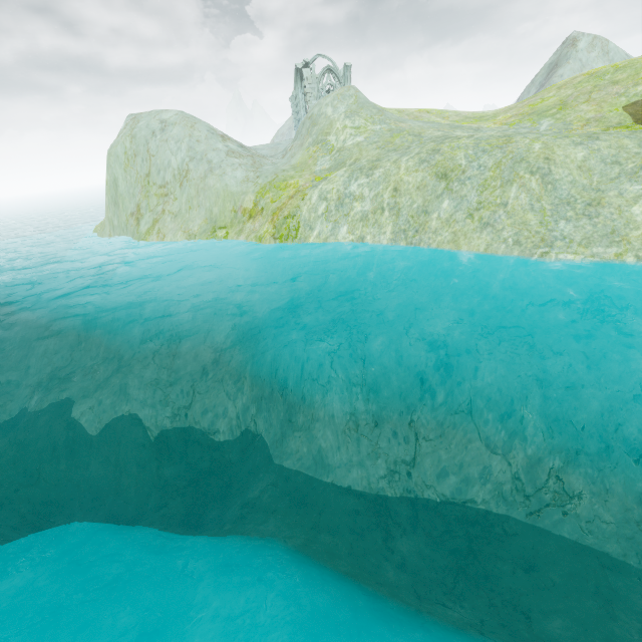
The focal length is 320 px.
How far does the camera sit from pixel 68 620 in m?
4.55

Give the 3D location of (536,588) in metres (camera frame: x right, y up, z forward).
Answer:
(5.31, -6.60, 7.93)

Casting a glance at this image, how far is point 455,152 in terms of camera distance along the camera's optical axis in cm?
1456

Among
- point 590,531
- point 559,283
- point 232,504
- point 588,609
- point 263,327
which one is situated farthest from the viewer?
point 263,327

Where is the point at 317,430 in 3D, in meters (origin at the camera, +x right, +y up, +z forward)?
(-0.13, -4.14, 12.11)

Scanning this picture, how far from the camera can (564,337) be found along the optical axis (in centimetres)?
967

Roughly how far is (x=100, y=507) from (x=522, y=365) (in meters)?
18.7

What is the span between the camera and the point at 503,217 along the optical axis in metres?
12.5

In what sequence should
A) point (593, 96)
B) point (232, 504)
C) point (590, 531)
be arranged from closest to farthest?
point (590, 531) → point (232, 504) → point (593, 96)

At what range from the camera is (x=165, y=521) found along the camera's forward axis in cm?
1245

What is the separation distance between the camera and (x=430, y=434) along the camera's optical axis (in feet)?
35.8

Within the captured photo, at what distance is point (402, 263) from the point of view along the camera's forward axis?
14125 millimetres

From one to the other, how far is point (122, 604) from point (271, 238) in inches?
619

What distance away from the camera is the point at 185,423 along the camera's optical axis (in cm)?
1588

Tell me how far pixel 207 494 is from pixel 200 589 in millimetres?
9999

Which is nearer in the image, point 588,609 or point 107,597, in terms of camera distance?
point 107,597

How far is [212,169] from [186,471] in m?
18.7

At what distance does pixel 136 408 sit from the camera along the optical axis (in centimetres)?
1573

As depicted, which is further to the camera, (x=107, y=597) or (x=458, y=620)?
(x=458, y=620)

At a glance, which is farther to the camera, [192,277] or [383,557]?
[192,277]

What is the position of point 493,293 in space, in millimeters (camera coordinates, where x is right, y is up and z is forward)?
(6138, 984, 11453)

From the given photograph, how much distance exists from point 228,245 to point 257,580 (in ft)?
58.3

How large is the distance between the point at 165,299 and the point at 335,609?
17871 millimetres
